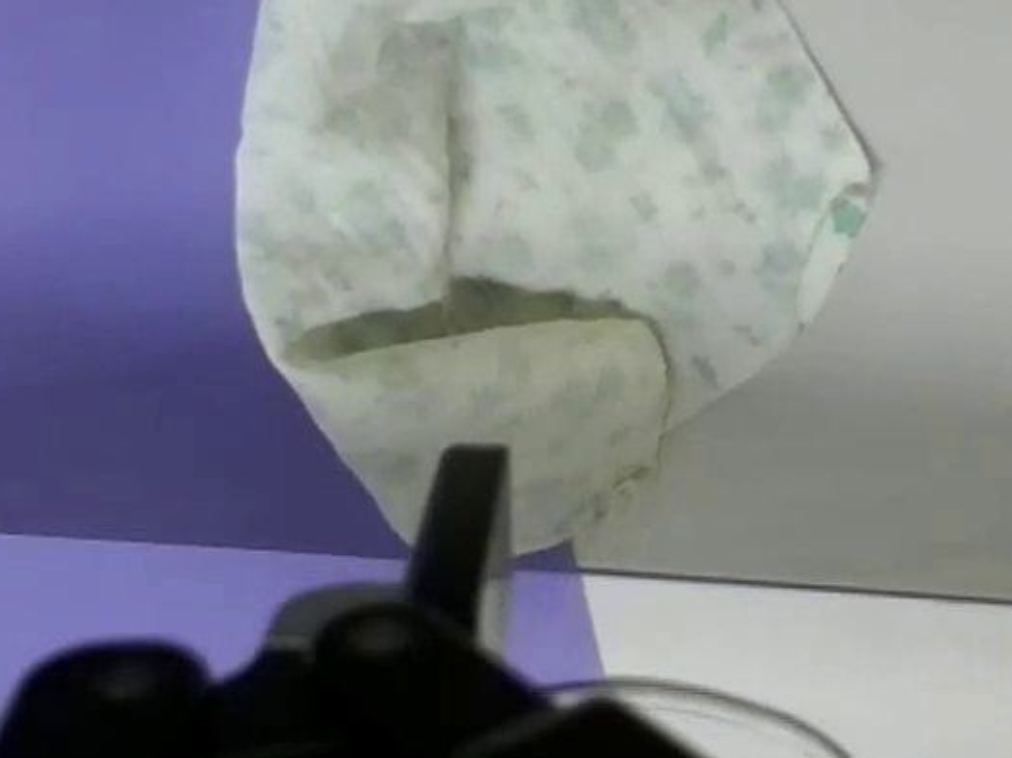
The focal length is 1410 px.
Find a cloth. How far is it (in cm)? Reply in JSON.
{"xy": [559, 172], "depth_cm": 46.1}
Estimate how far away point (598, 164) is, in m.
0.462
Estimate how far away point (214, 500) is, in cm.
49.6
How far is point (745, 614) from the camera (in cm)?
54.2
